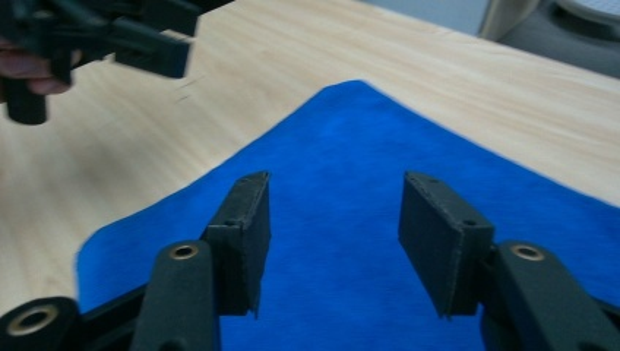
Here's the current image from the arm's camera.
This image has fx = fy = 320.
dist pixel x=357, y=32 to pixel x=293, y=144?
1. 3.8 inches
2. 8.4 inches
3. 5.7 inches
2
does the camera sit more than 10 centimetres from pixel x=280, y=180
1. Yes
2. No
1
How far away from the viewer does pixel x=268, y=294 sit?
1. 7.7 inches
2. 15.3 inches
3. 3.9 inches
1
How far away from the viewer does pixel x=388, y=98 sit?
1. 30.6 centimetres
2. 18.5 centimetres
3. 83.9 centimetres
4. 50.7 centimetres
1
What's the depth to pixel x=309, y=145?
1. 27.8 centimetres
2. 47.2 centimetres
1
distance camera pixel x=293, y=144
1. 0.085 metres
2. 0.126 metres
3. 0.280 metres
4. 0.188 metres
3
